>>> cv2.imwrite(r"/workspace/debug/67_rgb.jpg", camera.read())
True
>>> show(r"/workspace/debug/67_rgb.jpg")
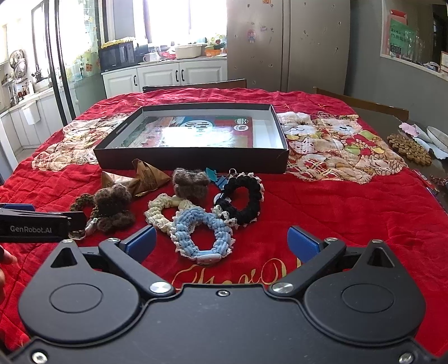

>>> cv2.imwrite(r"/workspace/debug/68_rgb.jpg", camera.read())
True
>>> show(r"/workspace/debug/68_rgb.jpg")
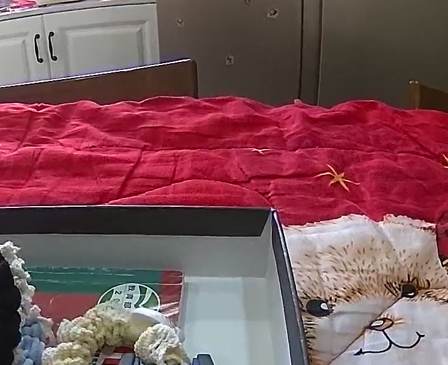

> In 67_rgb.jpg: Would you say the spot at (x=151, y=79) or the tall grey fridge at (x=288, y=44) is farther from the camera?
The spot at (x=151, y=79).
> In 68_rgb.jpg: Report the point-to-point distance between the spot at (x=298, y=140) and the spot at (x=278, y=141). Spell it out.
Two centimetres.
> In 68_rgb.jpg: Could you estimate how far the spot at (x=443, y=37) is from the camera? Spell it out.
One hundred nineteen centimetres.
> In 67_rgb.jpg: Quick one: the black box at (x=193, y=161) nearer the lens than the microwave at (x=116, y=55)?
Yes.
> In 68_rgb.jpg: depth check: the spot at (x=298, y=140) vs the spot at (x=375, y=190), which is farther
The spot at (x=298, y=140).
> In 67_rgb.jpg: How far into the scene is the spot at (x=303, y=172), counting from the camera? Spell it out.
Thirty centimetres.
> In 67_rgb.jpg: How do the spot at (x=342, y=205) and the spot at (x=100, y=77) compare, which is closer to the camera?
The spot at (x=342, y=205).
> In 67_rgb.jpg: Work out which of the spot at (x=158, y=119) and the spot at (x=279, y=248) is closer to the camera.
The spot at (x=279, y=248).
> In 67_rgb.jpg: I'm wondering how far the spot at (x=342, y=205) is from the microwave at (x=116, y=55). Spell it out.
Two hundred twenty-eight centimetres.
